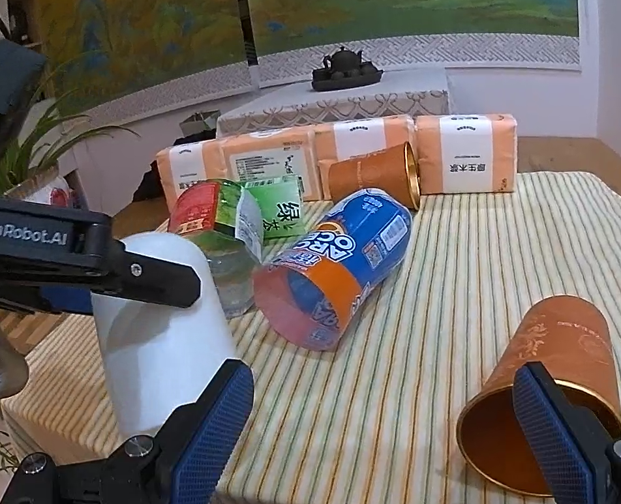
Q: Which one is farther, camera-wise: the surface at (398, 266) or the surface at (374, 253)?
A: surface at (398, 266)
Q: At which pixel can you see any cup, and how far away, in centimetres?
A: (165, 327), 17 cm
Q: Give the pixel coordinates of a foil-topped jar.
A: no foil-topped jar in this image
